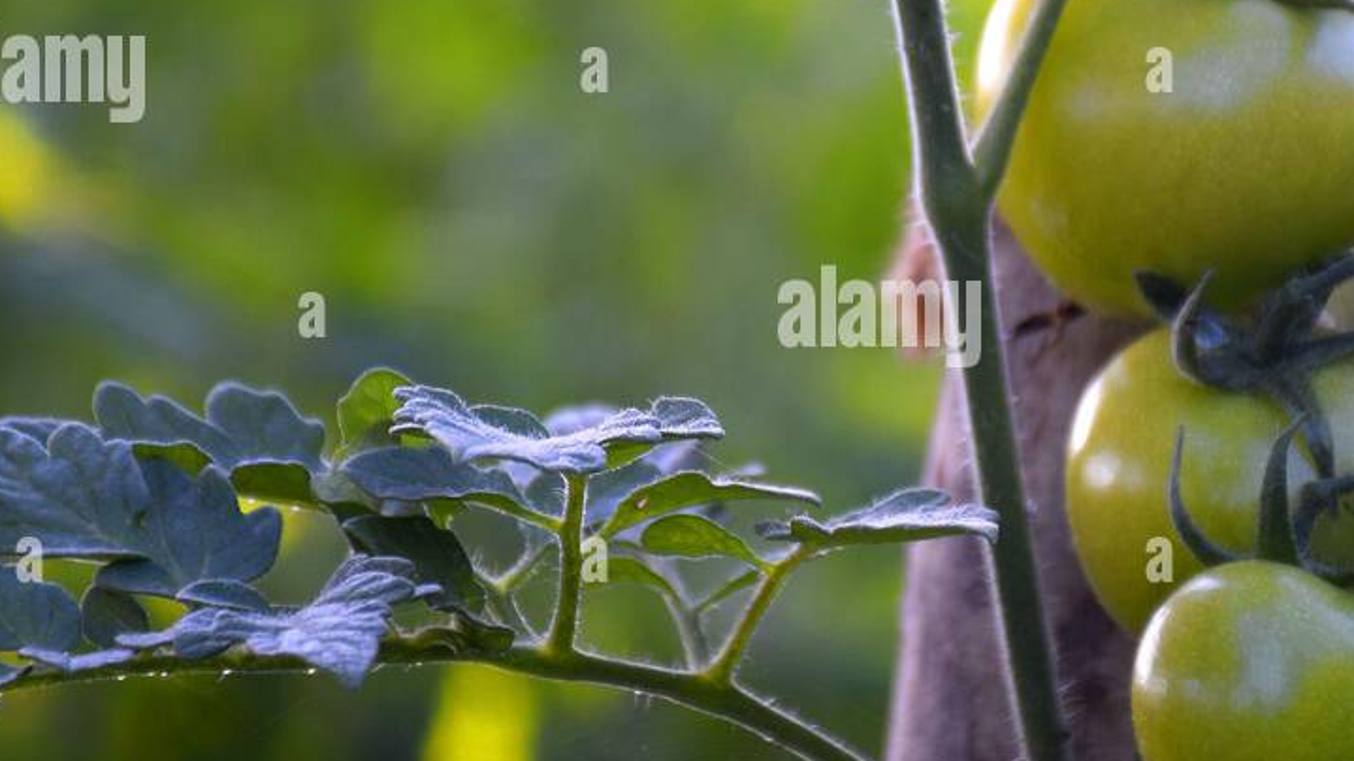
From where the picture was taken, the green leaf at (85,498) is about 45.7 cm away.
The scene depth at the tomato leaf at (302,628) is 42.0 cm.
The green tomato at (1183,121) sits 47.7 cm from the camera.
The estimated depth of the plant branch at (968,200) from the camera is 46.8 cm.
